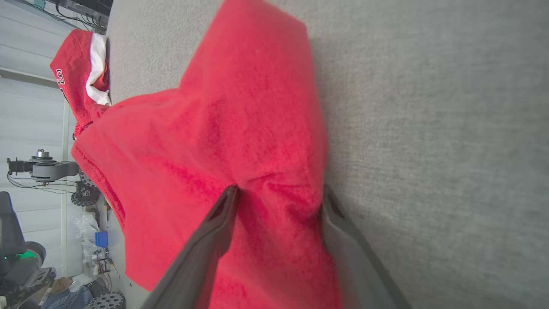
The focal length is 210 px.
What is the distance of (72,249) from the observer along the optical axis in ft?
6.247

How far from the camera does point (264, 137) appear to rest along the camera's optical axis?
3.36 inches

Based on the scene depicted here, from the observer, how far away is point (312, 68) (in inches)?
3.25

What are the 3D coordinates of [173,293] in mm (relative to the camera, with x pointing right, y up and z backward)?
(-27, -33, -57)

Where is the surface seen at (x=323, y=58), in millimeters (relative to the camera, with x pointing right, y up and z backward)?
(20, 46, -85)

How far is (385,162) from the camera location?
71 mm

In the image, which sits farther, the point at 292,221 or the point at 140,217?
the point at 140,217

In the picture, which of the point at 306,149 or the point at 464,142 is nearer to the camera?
the point at 464,142

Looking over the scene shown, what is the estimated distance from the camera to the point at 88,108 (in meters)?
0.316

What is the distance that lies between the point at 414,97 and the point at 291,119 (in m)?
0.041

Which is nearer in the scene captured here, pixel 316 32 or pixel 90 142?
pixel 316 32

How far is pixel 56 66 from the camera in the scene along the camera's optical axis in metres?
0.307

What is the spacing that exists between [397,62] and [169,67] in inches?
6.97

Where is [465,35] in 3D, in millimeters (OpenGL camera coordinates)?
(54, 39, -56)

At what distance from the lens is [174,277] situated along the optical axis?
0.060m

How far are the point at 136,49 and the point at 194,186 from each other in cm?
21.7

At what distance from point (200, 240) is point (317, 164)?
5.1 cm

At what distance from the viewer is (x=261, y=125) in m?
0.084

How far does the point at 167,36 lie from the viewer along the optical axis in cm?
18.1

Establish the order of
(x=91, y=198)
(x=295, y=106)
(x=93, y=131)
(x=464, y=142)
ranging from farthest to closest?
(x=91, y=198), (x=93, y=131), (x=295, y=106), (x=464, y=142)

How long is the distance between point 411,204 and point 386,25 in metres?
0.060

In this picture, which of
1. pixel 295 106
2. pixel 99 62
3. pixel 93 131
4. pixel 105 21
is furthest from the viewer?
pixel 105 21
